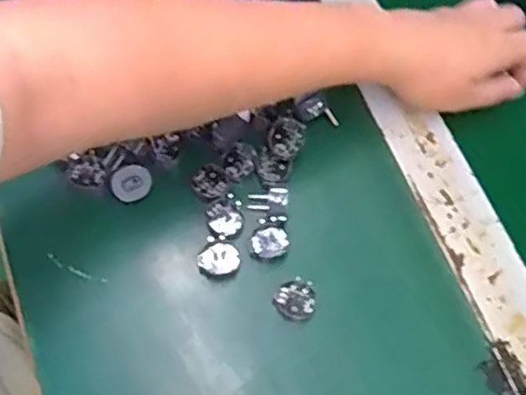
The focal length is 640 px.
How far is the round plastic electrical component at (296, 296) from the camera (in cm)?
44.2
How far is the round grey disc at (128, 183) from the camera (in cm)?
46.8
